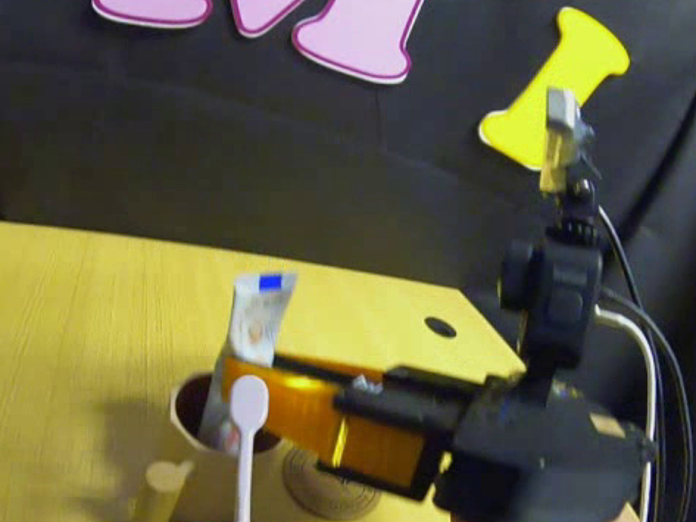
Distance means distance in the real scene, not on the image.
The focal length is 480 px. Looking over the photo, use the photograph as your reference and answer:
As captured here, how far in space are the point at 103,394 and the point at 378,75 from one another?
1.593 feet

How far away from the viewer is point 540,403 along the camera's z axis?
18.6 cm

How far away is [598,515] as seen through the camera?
0.129 metres

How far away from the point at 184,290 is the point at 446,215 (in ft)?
1.330

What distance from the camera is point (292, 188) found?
0.593 meters

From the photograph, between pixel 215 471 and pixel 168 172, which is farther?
pixel 168 172

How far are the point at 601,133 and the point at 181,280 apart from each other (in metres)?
0.705

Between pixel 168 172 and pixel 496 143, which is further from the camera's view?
pixel 496 143

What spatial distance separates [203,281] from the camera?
565mm

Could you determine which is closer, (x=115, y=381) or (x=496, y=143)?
(x=115, y=381)

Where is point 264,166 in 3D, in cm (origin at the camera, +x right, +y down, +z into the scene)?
(-9.7, -13.2, 55.7)

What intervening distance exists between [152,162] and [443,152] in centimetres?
37.7

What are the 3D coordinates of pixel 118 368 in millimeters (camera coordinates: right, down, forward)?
(-205, 107, 376)

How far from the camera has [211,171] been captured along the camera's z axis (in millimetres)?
535

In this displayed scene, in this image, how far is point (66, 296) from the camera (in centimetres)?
43.5

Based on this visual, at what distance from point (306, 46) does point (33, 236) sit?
1.405 feet

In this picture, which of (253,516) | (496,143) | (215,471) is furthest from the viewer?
(496,143)

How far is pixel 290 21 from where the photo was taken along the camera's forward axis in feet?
1.458

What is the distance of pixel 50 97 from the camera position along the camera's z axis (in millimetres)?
397

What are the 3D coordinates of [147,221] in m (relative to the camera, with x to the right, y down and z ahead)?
(-0.248, -0.063, 0.554)

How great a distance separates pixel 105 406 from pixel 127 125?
337 mm

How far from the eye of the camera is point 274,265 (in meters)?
0.676

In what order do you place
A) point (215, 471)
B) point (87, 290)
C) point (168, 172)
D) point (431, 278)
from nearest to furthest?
point (215, 471) → point (87, 290) → point (168, 172) → point (431, 278)
